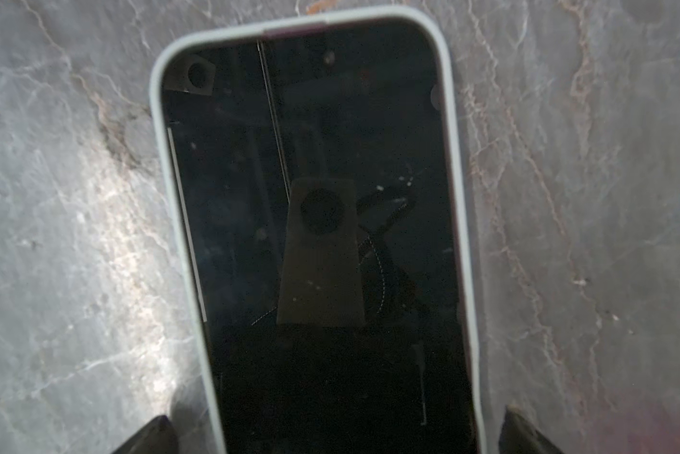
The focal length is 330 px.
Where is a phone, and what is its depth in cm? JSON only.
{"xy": [305, 117], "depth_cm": 8.4}
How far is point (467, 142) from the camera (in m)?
0.095
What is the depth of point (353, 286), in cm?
9.0
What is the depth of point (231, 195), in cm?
8.4
